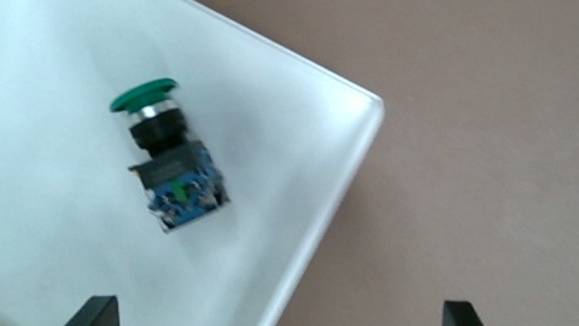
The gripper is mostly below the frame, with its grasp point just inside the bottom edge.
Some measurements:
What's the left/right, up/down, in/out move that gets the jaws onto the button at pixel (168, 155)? 2.8 in to the left, 0.8 in up, 5.3 in forward
